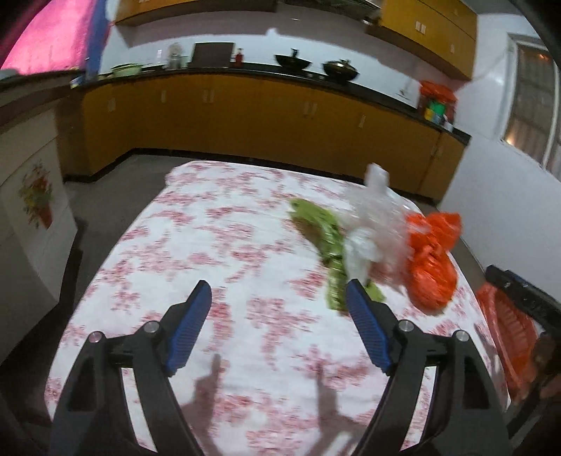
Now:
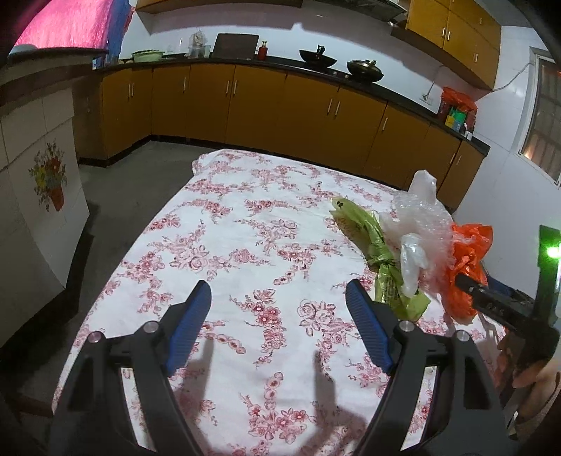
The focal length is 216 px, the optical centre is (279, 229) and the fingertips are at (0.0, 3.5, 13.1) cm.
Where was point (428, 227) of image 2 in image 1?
[380, 220]
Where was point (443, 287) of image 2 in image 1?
[407, 279]
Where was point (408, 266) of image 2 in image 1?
[353, 259]
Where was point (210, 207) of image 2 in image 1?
[175, 216]
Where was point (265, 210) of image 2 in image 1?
[225, 216]
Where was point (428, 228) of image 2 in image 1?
[381, 221]
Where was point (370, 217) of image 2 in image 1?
[328, 215]
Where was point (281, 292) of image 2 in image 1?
[232, 289]
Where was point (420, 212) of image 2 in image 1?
[373, 206]
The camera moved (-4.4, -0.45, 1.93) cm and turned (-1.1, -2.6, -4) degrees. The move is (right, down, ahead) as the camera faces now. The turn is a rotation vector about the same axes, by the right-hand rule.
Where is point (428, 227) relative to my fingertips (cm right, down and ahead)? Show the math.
Same point in image 1: (380, 220)
Lens distortion: too large to triangulate
Depth ≈ 20.4 cm
Right of the camera ≈ 17.0 cm
Down from the camera ≈ -0.3 cm
From the fingertips = (right, down, depth) − fingertips = (17.0, -0.3, 20.4) − (0.0, 3.5, 13.1) = (17.0, -3.8, 7.3) cm
Between the fingers? no
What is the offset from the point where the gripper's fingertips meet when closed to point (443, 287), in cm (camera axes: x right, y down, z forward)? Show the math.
Same point in image 1: (407, 279)
Lens distortion: too large to triangulate
Depth ≈ 23.1 cm
Right of the camera ≈ 23.1 cm
Down from the camera ≈ 8.2 cm
From the fingertips = (right, down, depth) − fingertips = (23.1, 8.2, 23.1) − (0.0, 3.5, 13.1) = (23.1, 4.7, 10.0) cm
Between the fingers? no
